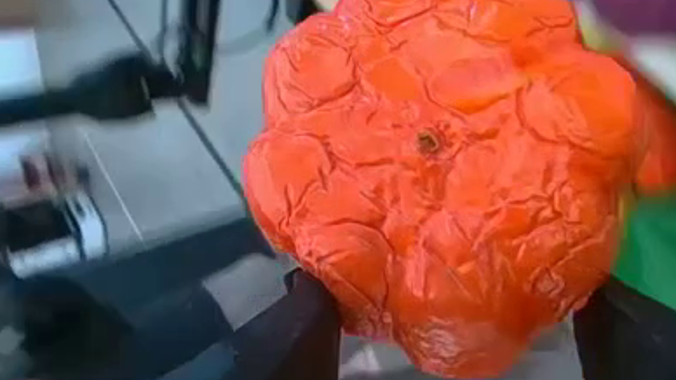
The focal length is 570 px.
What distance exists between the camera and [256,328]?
0.263ft

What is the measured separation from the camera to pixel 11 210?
4.355 m

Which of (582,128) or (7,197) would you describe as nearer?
(582,128)

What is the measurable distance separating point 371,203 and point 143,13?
3418 millimetres

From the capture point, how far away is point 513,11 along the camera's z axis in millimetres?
92

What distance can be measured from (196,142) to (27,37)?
7.507 feet

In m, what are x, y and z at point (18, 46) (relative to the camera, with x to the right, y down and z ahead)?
(-2.305, -1.048, 4.435)

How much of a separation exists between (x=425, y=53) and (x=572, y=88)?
0.98 inches

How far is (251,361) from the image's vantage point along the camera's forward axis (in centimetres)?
7.0

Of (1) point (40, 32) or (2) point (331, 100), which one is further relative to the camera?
(1) point (40, 32)

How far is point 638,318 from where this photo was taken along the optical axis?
0.077 m

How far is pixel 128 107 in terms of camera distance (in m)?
0.791

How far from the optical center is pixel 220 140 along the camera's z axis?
2.798 metres

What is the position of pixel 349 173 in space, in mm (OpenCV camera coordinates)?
(2, -3, 94)

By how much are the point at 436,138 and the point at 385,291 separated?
0.026m

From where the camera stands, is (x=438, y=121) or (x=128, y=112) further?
(x=128, y=112)

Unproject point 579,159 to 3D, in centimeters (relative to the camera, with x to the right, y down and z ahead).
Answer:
(3.7, -0.5, 8.3)

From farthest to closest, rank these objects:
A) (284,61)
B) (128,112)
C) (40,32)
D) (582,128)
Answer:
(40,32) > (128,112) > (284,61) > (582,128)

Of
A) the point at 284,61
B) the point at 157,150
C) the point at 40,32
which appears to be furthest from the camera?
the point at 40,32

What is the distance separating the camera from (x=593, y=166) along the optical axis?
3.27 inches

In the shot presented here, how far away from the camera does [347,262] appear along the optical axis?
9.1cm

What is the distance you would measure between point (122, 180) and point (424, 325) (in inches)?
173.22

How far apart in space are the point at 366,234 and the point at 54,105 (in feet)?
2.420
